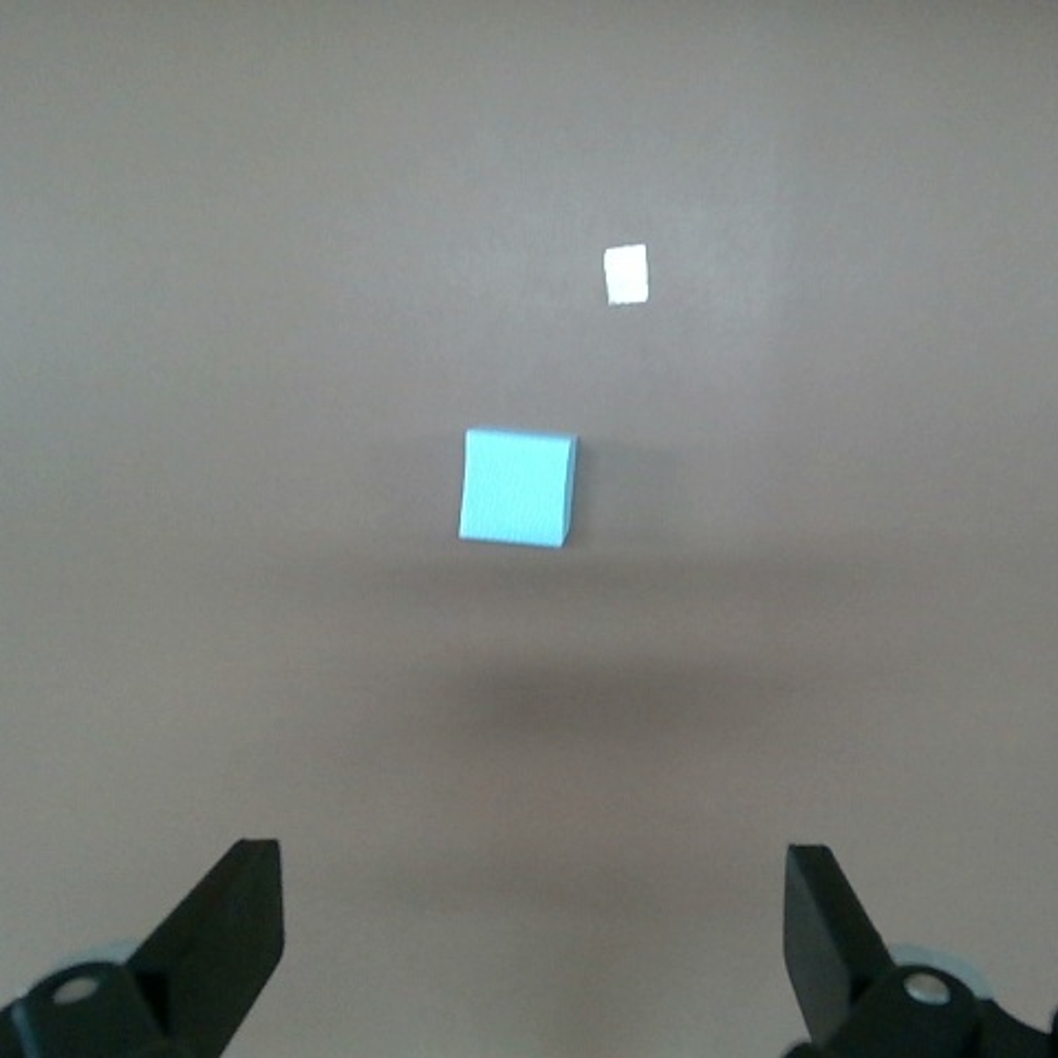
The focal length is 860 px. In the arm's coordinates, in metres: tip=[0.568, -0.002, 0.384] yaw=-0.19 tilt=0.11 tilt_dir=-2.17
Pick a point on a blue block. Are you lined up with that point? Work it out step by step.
Blue block: pixel (519, 490)
Going straight down, the gripper lands at: (600, 523)
Error right in the picture ~ -0.044 m
Error up in the picture ~ 0.029 m
Picture right, in the arm's axes = (cos(yaw), sin(yaw)) = (cos(-0.19), sin(-0.19)) = (0.982, -0.189)
Picture up, in the arm's axes = (-sin(yaw), cos(yaw)) = (0.189, 0.982)
Move = error right * picture right + error up * picture up = -0.044 * (0.982, -0.189) + 0.029 * (0.189, 0.982) = (-0.038, 0.037) m
New position = tip + move = (0.568, -0.002) + (-0.038, 0.037) = (0.530, 0.035) m
Length of the move = sqrt((-0.038)**2 + 0.037**2) = 0.053 m
Lined up (within 0.02 m)? 0.053 >= 0.02, so no
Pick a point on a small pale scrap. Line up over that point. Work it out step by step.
Small pale scrap: pixel (624, 263)
Going straight down, the gripper lands at: (600, 523)
Error right in the picture ~ 0.017 m
Error up in the picture ~ 0.160 m
Picture right, in the arm's axes = (cos(yaw), sin(yaw)) = (cos(-0.19), sin(-0.19)) = (0.982, -0.189)
Picture up, in the arm's axes = (-sin(yaw), cos(yaw)) = (0.189, 0.982)
Move = error right * picture right + error up * picture up = 0.017 * (0.982, -0.189) + 0.160 * (0.189, 0.982) = (0.047, 0.154) m
New position = tip + move = (0.568, -0.002) + (0.047, 0.154) = (0.615, 0.152) m
Length of the move = sqrt(0.047**2 + 0.154**2) = 0.161 m
Lined up to begin with (within 0.02 m)? 0.161 >= 0.02, so no
